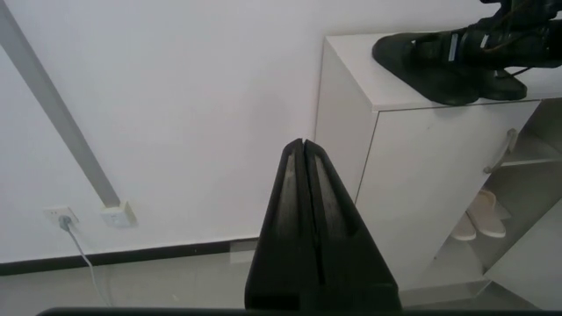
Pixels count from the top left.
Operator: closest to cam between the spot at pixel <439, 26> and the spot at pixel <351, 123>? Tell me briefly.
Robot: Going with the spot at pixel <351, 123>.
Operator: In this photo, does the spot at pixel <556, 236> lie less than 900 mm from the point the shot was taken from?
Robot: yes
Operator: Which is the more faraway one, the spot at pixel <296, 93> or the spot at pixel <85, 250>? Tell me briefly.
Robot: The farther one is the spot at pixel <85, 250>.
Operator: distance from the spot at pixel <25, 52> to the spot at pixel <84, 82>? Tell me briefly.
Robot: About 92 mm.
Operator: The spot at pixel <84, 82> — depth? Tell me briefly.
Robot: Maybe 532 mm.
